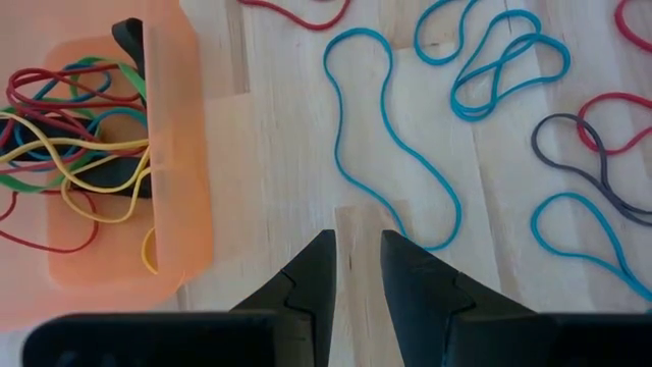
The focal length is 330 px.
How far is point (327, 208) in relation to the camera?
197mm

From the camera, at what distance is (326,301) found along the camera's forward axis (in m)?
0.067

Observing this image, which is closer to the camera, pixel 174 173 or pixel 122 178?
pixel 174 173

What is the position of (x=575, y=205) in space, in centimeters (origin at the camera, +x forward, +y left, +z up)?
(18.5, -14.0, -1.1)

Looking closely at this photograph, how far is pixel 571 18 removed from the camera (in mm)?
198

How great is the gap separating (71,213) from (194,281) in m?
0.093

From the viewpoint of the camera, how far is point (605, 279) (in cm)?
17.9

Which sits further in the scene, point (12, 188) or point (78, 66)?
point (78, 66)

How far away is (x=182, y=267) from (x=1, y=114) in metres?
0.134

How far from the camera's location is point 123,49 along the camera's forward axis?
21.9 centimetres

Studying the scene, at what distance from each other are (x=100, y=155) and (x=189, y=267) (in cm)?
8.8

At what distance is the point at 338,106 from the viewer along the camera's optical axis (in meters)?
0.204

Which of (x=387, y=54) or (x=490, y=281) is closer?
(x=490, y=281)

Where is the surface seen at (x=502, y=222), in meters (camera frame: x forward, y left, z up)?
(0.188, -0.099, -0.021)

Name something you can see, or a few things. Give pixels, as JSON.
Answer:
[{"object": "blue band", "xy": [392, 153]}]

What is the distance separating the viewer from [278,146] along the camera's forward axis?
20.4cm

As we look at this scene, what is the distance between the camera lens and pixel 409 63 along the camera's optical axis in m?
0.203

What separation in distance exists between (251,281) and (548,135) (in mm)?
195
